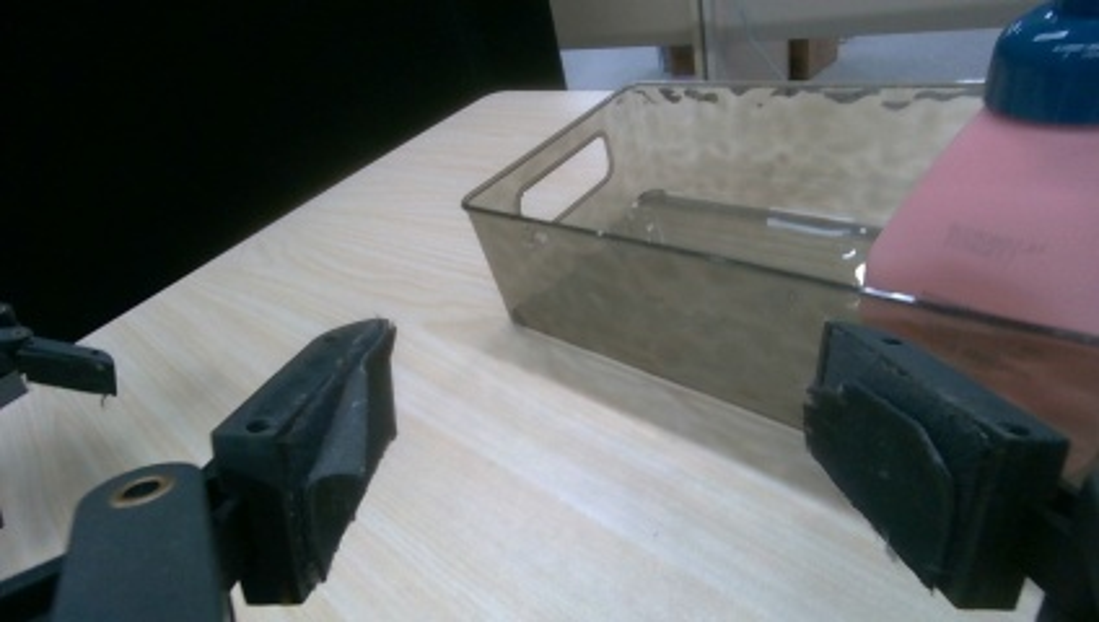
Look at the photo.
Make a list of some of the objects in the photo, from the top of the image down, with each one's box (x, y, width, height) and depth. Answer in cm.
pink bottle: [861, 0, 238, 479]; 14.0 cm
translucent plastic bin: [464, 83, 635, 386]; 33.3 cm

